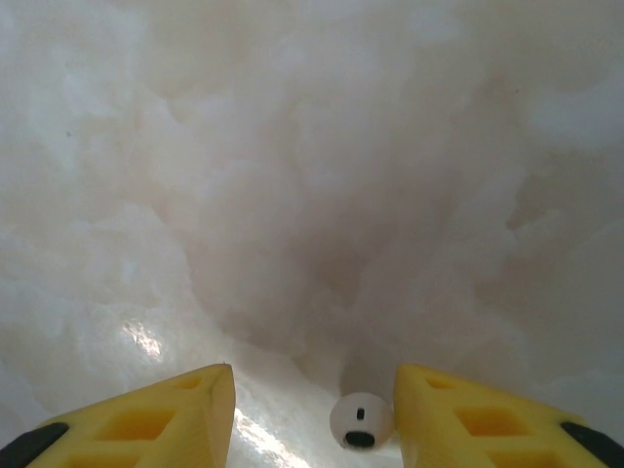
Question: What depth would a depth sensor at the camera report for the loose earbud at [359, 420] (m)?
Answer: 0.087

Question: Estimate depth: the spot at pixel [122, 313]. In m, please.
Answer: 0.114

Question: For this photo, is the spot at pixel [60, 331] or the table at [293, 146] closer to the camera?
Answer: table at [293, 146]

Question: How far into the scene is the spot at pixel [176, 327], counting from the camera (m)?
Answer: 0.110

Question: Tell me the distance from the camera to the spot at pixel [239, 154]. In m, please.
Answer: 0.102

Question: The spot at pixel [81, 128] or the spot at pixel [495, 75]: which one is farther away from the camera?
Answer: spot at pixel [81, 128]

